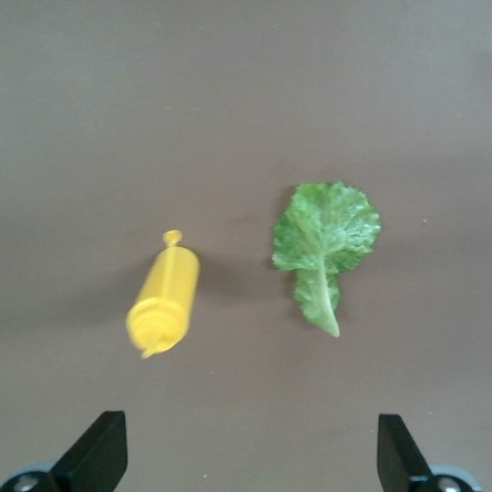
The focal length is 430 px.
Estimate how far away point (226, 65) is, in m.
0.416
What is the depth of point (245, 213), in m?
0.470
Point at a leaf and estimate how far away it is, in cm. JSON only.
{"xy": [324, 237], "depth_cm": 46.6}
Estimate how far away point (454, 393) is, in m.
0.595
